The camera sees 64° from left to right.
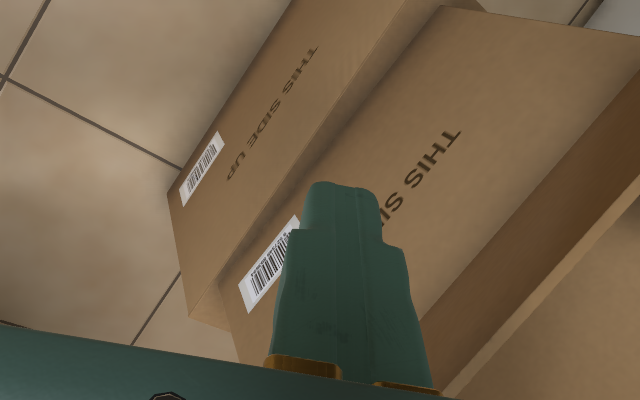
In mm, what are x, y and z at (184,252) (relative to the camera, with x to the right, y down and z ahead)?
(-141, 55, 531)

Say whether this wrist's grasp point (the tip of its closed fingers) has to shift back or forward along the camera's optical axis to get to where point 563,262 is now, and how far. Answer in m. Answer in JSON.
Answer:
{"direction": "back", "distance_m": 0.021}

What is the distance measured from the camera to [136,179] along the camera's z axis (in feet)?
2.18

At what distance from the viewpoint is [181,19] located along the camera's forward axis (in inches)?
23.72

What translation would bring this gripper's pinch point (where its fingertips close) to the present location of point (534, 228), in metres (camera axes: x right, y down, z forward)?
(0.073, 0.006, 0.033)

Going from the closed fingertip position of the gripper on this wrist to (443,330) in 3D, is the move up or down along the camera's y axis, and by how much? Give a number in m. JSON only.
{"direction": "down", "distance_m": 0.045}

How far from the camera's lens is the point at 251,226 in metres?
0.43

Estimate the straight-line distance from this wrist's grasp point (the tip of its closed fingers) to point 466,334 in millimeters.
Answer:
56

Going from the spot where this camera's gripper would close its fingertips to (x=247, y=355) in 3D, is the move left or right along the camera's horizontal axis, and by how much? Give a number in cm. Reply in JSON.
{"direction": "left", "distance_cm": 5.6}

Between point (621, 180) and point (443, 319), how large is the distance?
0.310 ft

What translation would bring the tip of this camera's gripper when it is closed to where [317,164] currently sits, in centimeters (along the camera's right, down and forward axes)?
(-0.7, -3.4, 27.1)

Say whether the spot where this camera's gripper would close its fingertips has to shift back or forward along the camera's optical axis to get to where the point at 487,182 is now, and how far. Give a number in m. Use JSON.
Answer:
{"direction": "forward", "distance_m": 0.123}

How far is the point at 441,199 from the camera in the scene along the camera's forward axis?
11.61 inches

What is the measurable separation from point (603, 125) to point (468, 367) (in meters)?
0.14

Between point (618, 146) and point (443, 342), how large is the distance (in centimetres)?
8.7

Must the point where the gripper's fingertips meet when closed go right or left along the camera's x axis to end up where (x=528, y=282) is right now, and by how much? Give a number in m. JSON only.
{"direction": "right", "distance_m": 0.053}

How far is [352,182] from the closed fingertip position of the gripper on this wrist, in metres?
0.22

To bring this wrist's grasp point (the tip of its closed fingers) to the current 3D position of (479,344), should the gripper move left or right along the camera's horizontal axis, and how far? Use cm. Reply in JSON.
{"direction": "right", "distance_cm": 3.8}

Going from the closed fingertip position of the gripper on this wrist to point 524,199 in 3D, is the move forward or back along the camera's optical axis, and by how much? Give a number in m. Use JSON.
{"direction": "forward", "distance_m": 0.099}

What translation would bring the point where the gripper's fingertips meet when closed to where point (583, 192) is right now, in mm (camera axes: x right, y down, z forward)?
(79, -7, 10)
